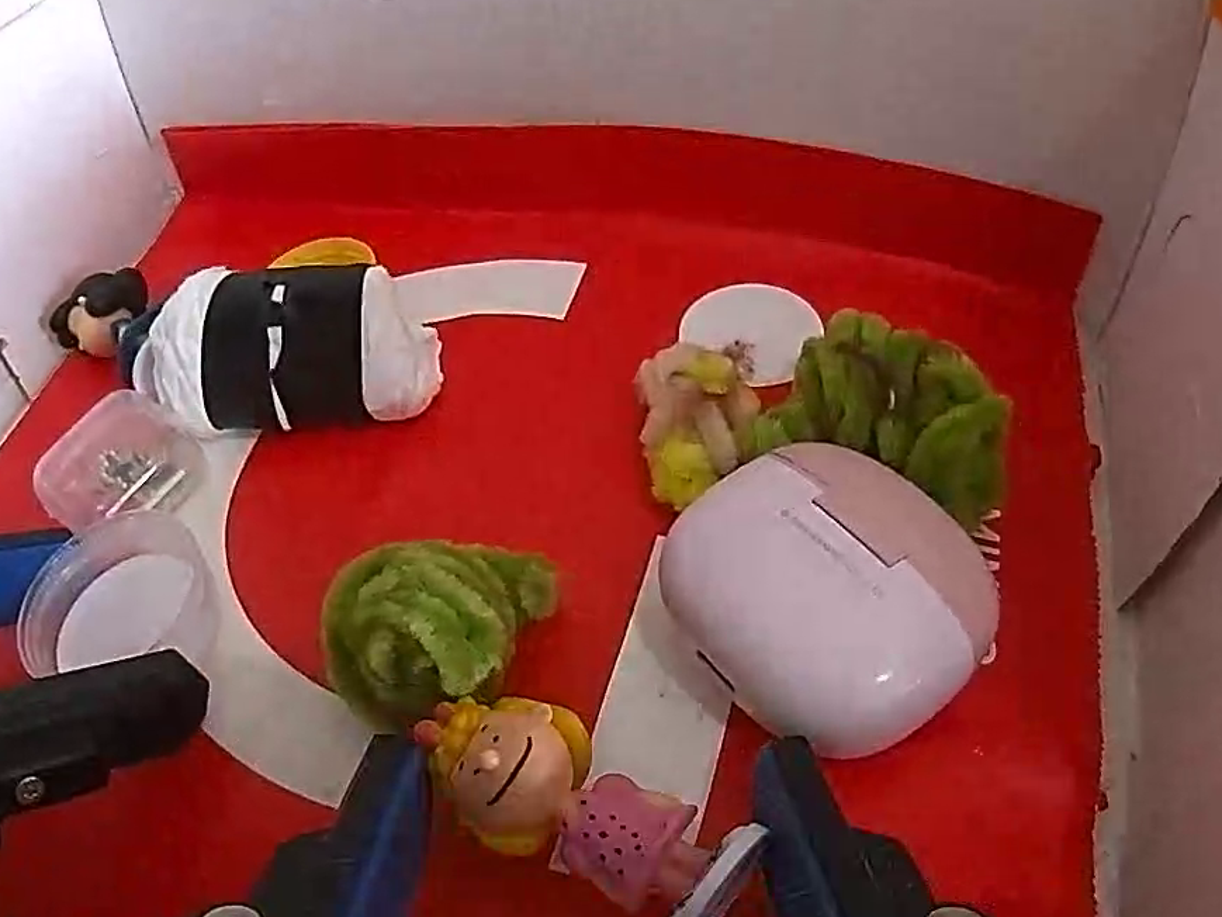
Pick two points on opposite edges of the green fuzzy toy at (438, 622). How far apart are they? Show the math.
Physical span ~ 2.4 cm
Edges: (438, 540), (438, 702)
Span in the image = 702 - 540 = 162 px
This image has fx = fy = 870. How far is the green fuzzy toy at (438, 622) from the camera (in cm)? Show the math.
Depth = focal length * physical span / span in the image = 870 * 2.4 / 162 = 12.9 cm
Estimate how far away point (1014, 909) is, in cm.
11.0
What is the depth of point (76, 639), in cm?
14.4
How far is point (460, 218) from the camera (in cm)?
21.7
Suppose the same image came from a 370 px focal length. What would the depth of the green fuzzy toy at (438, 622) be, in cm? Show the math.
Depth = focal length * physical span / span in the image = 370 * 2.4 / 162 = 5.5 cm
